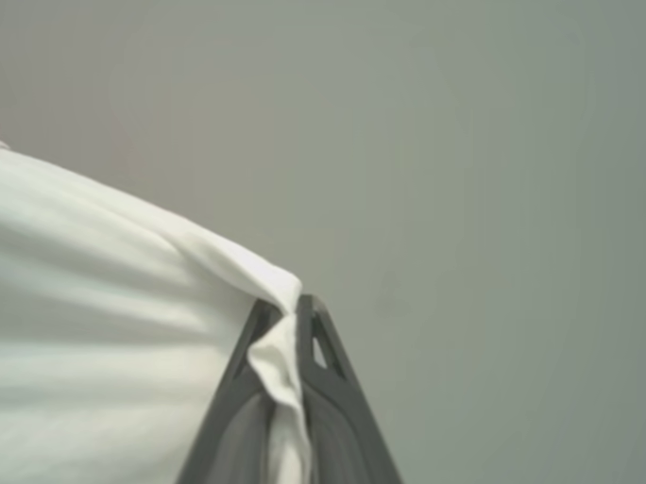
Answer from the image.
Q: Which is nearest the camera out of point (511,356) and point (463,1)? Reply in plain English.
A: Comparing how far point (511,356) and point (463,1) are from the camera, the nearer is point (463,1).
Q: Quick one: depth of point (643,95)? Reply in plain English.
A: Point (643,95) appears at a camera distance of 286 mm.
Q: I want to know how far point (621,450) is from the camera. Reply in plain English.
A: Along the camera's viewing axis, point (621,450) is 336 mm out.
